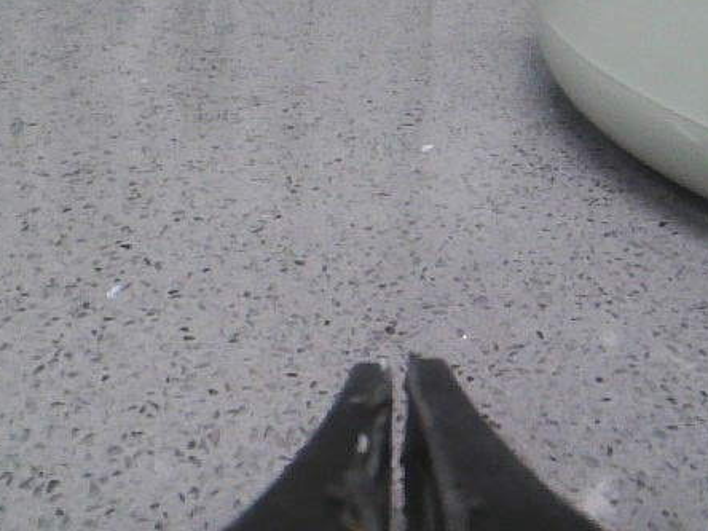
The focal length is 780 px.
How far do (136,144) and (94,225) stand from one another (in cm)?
4.5

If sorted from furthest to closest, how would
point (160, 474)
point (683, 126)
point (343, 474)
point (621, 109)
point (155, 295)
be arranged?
point (621, 109)
point (683, 126)
point (155, 295)
point (160, 474)
point (343, 474)

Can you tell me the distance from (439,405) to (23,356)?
11.8 cm

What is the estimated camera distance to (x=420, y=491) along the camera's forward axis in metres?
0.094

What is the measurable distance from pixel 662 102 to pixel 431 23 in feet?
0.570

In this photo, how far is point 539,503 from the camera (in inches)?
2.92

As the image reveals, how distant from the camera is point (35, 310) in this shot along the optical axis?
19.2cm

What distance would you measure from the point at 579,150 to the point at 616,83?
4.5 cm

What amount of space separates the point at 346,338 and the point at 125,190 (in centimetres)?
8.7

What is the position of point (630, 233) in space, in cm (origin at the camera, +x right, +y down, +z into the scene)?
(8.6, -1.0, 24.0)

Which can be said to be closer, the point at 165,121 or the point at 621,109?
the point at 621,109

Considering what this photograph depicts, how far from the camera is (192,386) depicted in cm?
17.7

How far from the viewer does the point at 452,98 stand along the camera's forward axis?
0.307m

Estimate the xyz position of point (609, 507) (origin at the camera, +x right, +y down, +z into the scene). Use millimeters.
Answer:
(52, 49, 160)

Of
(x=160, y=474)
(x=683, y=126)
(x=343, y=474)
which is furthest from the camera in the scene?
(x=683, y=126)

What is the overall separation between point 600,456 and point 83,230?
0.145m

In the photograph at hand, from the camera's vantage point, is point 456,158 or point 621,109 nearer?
point 621,109

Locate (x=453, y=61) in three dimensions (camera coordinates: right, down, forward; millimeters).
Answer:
(44, -89, 339)

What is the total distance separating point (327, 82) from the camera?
1.013ft

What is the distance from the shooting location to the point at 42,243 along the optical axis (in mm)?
213

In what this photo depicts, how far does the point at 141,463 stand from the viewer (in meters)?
0.161

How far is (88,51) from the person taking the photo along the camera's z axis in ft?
1.012

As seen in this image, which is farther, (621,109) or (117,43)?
(117,43)
